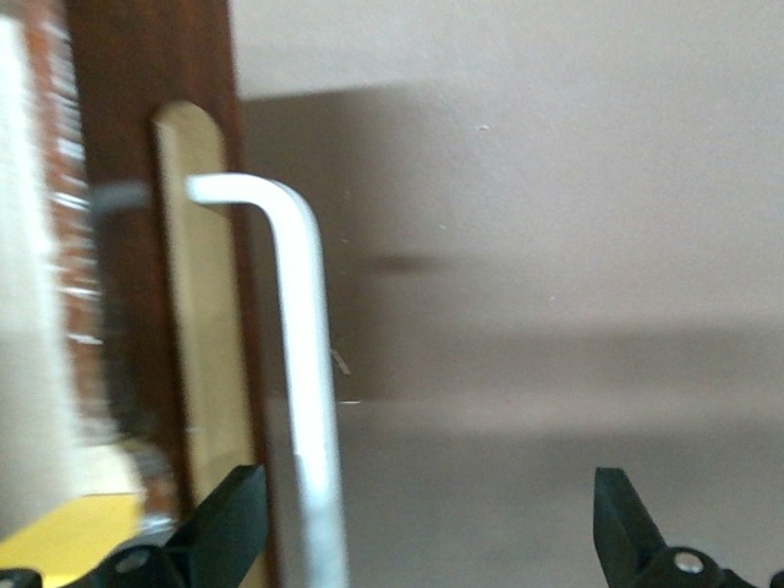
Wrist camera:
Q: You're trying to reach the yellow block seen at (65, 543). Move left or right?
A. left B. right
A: A
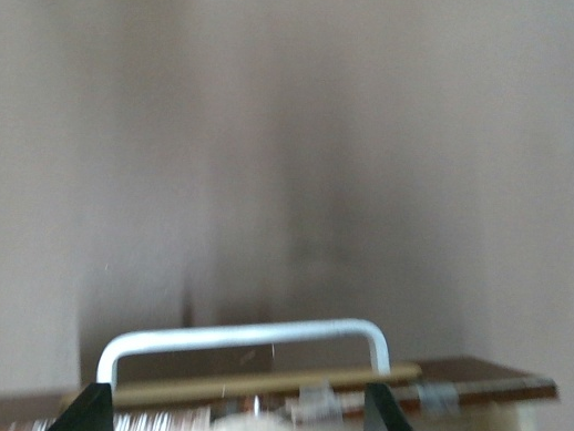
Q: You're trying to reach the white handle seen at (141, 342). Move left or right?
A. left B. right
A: A
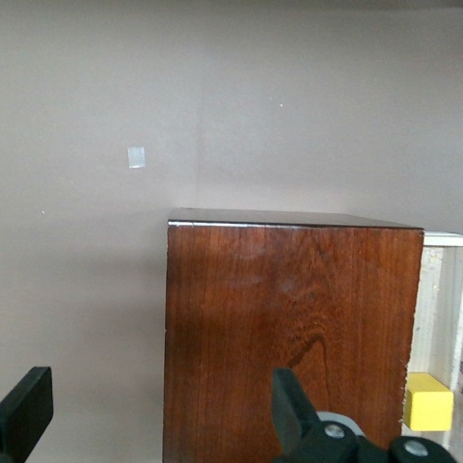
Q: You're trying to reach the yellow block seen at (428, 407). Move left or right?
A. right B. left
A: A
